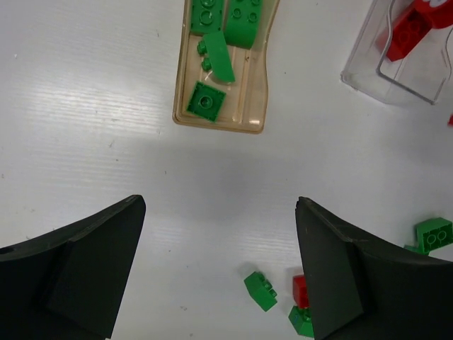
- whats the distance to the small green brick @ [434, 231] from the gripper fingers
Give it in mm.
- Around 358 mm to the small green brick @ [434, 231].
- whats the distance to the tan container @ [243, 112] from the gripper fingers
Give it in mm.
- Around 178 mm to the tan container @ [243, 112].
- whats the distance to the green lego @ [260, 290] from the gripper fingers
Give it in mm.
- Around 210 mm to the green lego @ [260, 290].
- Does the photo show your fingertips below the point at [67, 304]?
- No.
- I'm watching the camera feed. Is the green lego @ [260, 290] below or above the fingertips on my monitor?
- The green lego @ [260, 290] appears below the fingertips in the picture.
